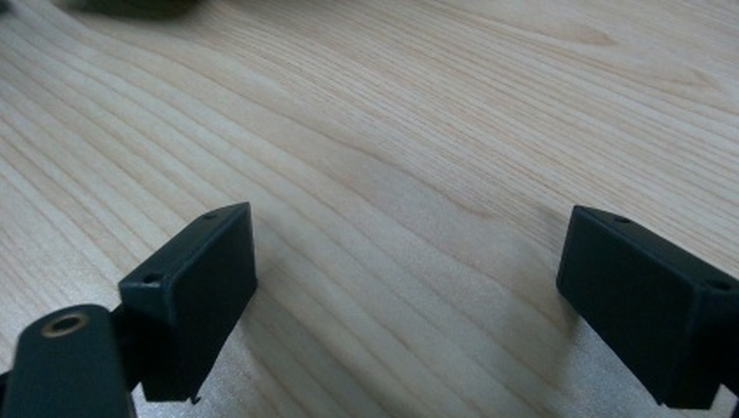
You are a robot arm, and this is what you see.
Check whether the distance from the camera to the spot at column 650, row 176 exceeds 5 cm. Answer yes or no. yes
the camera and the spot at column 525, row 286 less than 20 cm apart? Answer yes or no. yes
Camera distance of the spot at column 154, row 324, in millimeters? 59 mm
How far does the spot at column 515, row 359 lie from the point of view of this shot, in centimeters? 9.1 cm
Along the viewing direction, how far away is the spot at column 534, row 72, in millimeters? 136 mm
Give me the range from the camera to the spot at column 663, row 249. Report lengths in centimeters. 6.6 cm
